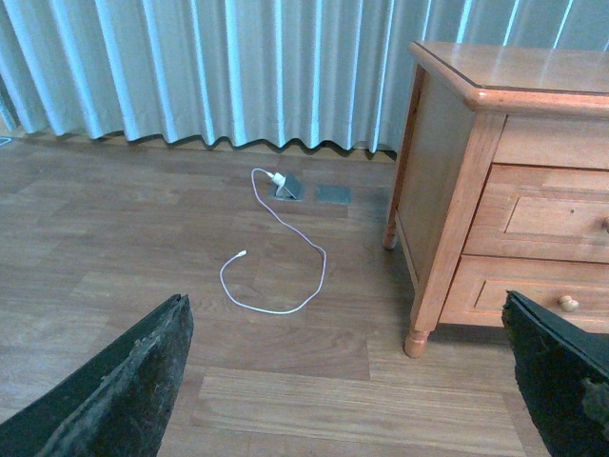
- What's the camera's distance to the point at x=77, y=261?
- Its depth is about 96.6 centimetres.
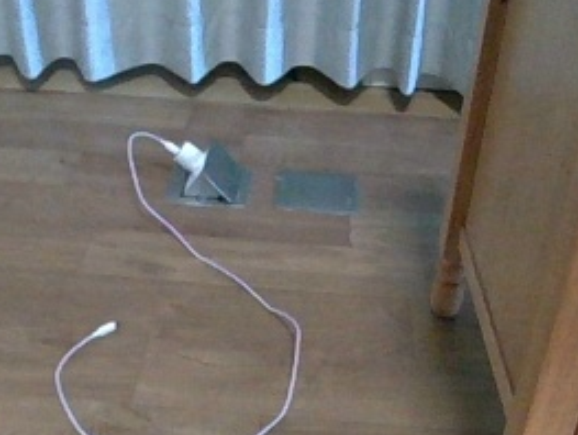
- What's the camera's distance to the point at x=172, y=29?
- Its depth is about 157.6 centimetres.
